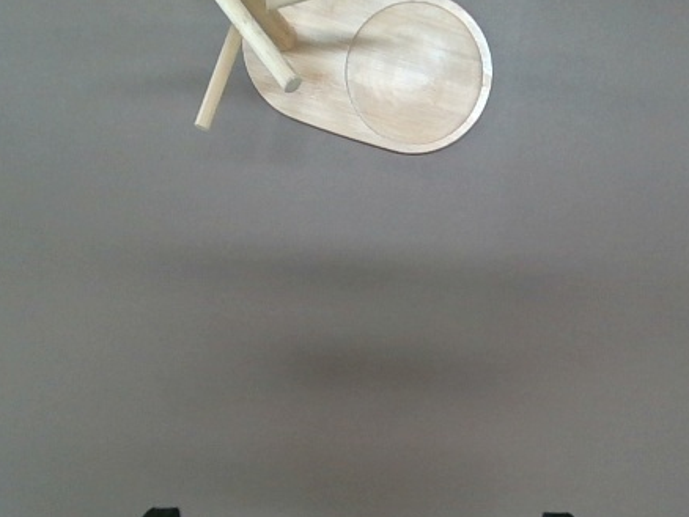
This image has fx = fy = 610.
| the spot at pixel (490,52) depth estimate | 20.6 inches. |
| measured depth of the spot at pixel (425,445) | 23.7 inches. |
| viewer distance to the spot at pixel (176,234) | 22.9 inches. |
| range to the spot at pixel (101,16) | 21.8 inches. |
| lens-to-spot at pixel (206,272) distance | 23.1 inches. |
